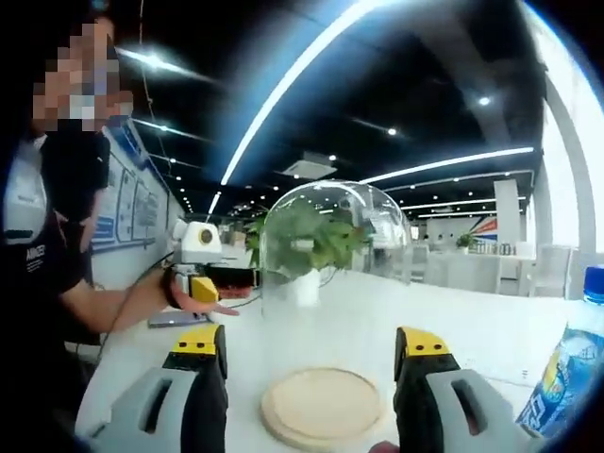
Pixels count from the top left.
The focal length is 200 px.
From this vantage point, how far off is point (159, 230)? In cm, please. 450.7 cm
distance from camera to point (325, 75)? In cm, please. 189.6 cm
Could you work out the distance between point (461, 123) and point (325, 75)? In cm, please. 220.2 cm
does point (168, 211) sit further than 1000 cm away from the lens Nope
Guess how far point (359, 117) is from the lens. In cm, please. 264.9 cm
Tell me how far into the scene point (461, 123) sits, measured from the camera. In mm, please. 2067 mm
